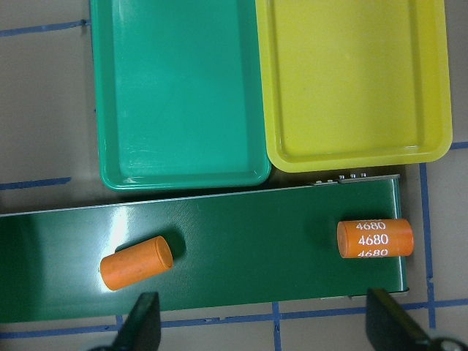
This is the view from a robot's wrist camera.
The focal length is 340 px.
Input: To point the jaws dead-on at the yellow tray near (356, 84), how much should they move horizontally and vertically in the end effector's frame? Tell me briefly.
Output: It's 17.0cm right and 16.3cm up.
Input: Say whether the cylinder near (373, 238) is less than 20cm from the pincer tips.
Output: no
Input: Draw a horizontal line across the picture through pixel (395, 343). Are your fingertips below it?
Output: No.
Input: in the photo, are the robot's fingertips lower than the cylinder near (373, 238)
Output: Yes.
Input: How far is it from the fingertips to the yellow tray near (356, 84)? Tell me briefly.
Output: Something like 43.7cm.
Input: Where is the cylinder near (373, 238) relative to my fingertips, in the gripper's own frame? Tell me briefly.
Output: Move 16.2cm right, 4.6cm down and 26.6cm forward.
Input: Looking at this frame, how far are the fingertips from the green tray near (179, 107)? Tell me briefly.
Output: That's about 40.7cm.
